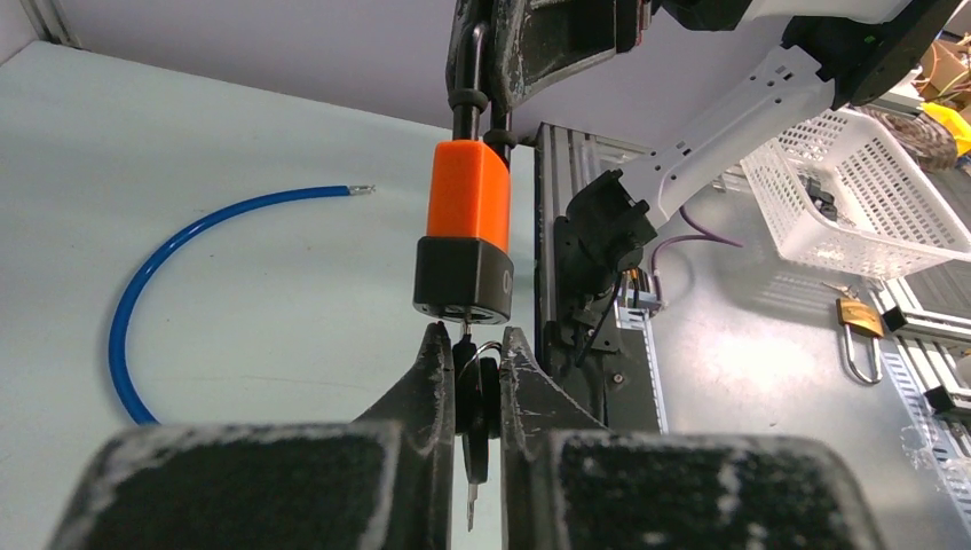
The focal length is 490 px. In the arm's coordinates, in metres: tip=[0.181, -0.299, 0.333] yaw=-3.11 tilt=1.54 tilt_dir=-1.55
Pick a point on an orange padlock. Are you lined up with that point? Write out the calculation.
Orange padlock: pixel (467, 219)
Going straight down, the gripper lands at: (483, 338)
Offset right in the picture ≈ -0.012 m
Offset up in the picture ≈ 0.006 m
Picture right, in the arm's axes = (cos(yaw), sin(yaw)) = (cos(-3.11), sin(-3.11)) = (-1.000, -0.032)
Picture up, in the arm's axes = (-sin(yaw), cos(yaw)) = (0.032, -1.000)
Move = offset right × picture right + offset up × picture up = -0.012 × (-1.000, -0.032) + 0.006 × (0.032, -1.000) = (0.012, -0.006) m
New position = tip + move = (0.181, -0.299) + (0.012, -0.006) = (0.193, -0.305) m
Length of the move = √(0.012² + (-0.006)²) = 0.013 m
Lined up (within 0.02 m)? 0.013 < 0.02, so yes
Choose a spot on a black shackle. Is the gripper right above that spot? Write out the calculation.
Black shackle: pixel (464, 103)
Going straight down, the gripper lands at: (483, 338)
Offset right in the picture ≈ -0.015 m
Offset up in the picture ≈ 0.043 m
Picture right, in the arm's axes = (cos(yaw), sin(yaw)) = (cos(-3.11), sin(-3.11)) = (-1.000, -0.032)
Picture up, in the arm's axes = (-sin(yaw), cos(yaw)) = (0.032, -1.000)
Move = offset right × picture right + offset up × picture up = -0.015 × (-1.000, -0.032) + 0.043 × (0.032, -1.000) = (0.016, -0.043) m
New position = tip + move = (0.181, -0.299) + (0.016, -0.043) = (0.197, -0.342) m
Length of the move = √(0.016² + (-0.043)²) = 0.046 m
Lined up (within 0.02 m)? 0.046 ≥ 0.02, so no
